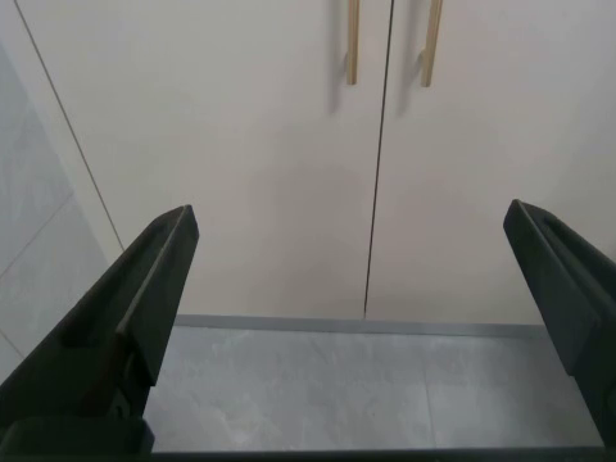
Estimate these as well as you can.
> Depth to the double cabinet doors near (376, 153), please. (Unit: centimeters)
53.9 centimeters
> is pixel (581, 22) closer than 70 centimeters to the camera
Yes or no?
yes
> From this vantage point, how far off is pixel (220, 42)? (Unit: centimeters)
46.6 centimeters
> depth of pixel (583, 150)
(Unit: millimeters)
509 millimeters
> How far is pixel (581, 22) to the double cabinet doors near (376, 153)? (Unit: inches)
10.2 inches
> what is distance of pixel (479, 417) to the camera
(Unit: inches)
28.9 inches
